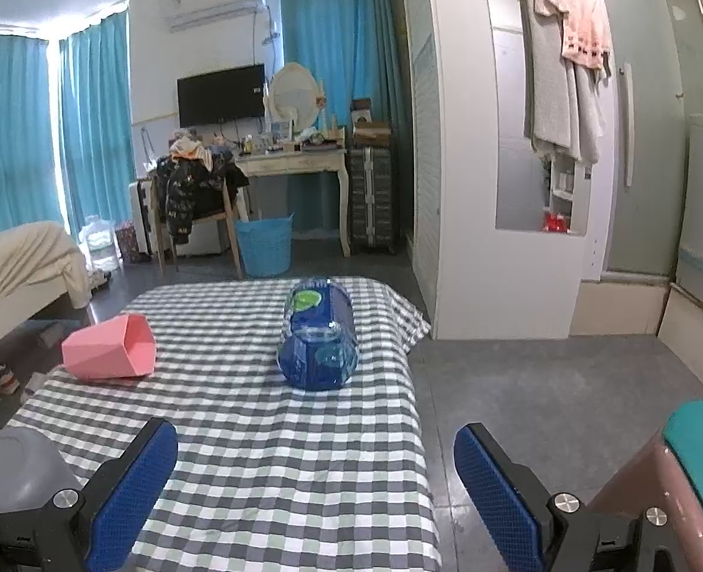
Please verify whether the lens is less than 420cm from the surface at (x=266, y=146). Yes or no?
Yes.
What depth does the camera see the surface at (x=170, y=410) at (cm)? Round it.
28cm.
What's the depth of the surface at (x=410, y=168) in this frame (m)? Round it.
2.31m.
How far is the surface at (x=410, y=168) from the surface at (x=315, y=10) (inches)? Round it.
57in.
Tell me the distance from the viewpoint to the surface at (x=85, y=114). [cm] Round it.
255cm.
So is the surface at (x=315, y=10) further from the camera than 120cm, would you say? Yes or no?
Yes.
